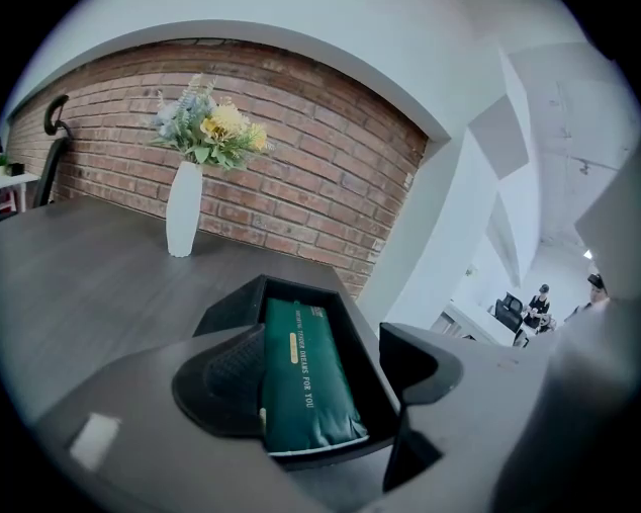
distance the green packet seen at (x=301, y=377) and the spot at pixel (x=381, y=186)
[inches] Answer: 24.0 inches
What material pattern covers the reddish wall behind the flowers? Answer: Brick
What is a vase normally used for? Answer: A vase is normally used for holding and displaying flowers.
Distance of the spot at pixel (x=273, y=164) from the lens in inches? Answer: 16.5 inches
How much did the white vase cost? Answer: The photo can't show what the vase cost.
